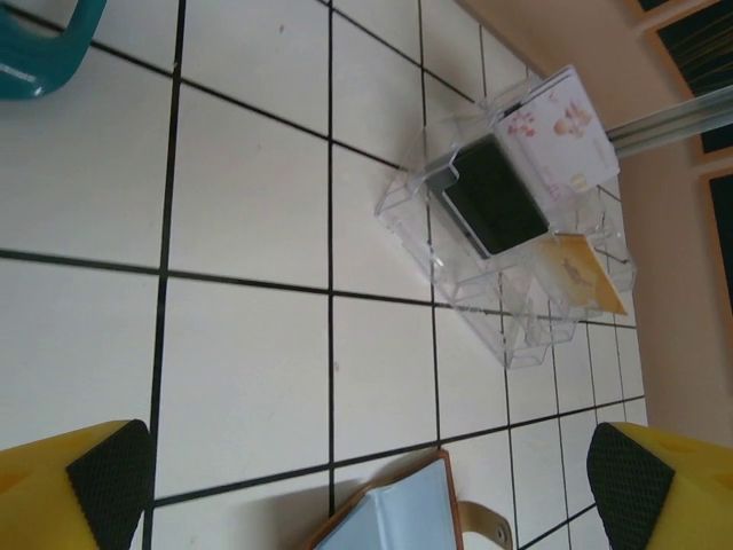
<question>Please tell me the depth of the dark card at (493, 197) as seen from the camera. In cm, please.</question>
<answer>Looks like 30.4 cm.</answer>
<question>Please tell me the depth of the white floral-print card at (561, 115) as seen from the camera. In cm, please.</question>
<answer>Looks like 29.7 cm.</answer>
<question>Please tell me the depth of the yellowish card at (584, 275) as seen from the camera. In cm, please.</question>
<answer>Looks like 35.0 cm.</answer>
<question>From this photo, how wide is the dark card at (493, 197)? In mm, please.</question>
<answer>I'd estimate 53 mm.</answer>
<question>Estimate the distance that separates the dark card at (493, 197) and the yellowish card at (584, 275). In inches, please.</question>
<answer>roughly 4.3 in</answer>
